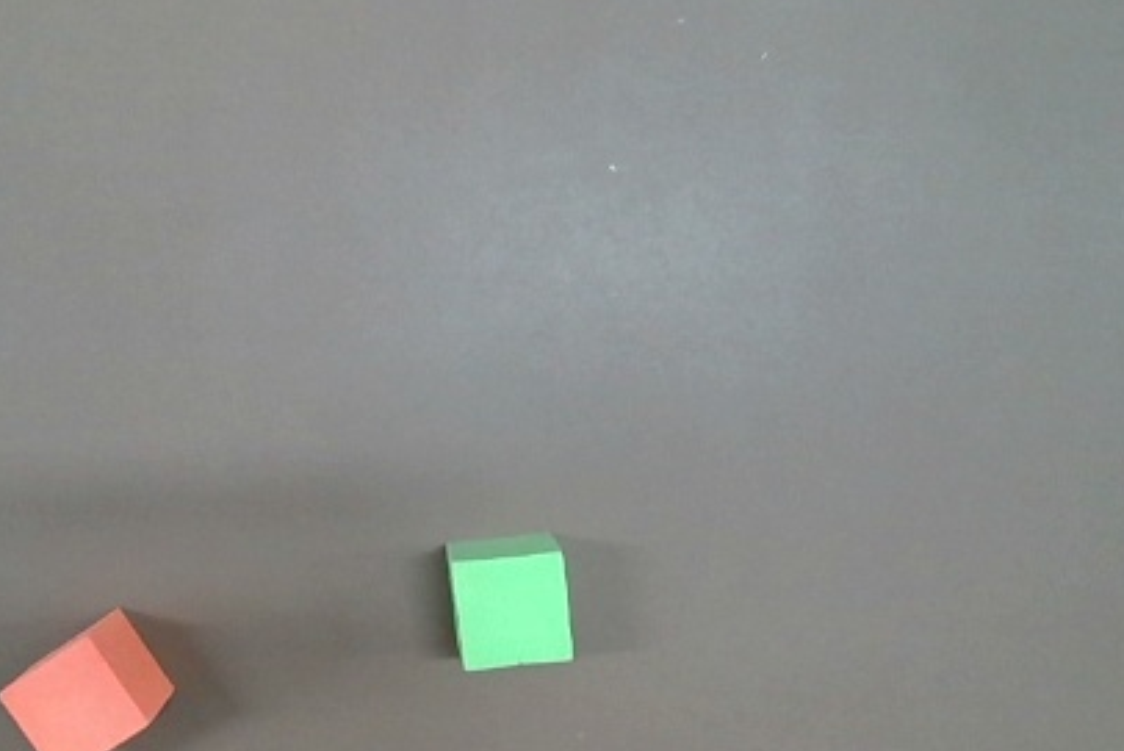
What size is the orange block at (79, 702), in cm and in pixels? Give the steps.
Actual size ≈ 8.0 cm
Edges: (25, 739), (151, 655)
Size in the image = √((151 − 25)² + (739 − 655)²) = 151 px
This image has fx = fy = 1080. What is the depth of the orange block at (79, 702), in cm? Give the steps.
Distance from the camera = focal length × actual size / size in the image = 1080 × 8.0 / 151 = 57.2 cm
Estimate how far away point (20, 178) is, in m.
0.596
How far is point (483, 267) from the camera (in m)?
0.599
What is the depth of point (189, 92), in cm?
58.9
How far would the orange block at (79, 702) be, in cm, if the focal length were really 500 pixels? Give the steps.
Distance from the camera = focal length × actual size / size in the image = 500 × 8.0 / 151 = 26.5 cm
